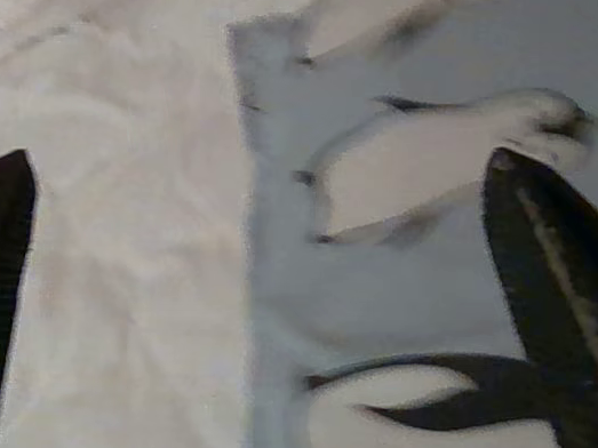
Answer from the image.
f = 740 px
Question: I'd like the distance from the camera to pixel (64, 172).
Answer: roughly 765 mm

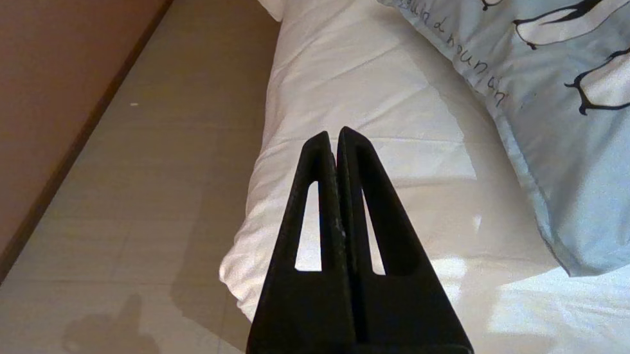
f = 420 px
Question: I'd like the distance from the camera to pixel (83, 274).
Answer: roughly 1030 mm

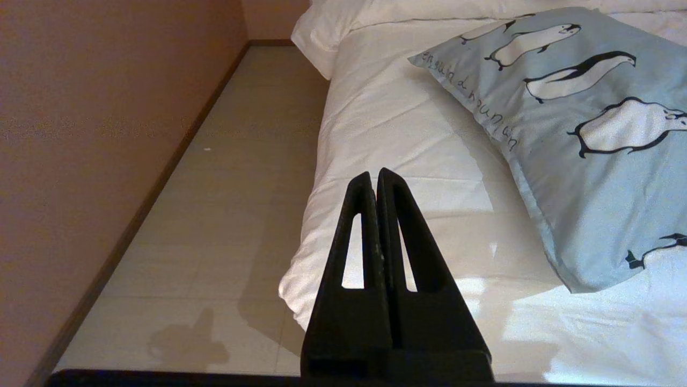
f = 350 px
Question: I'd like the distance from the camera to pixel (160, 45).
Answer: roughly 1295 mm

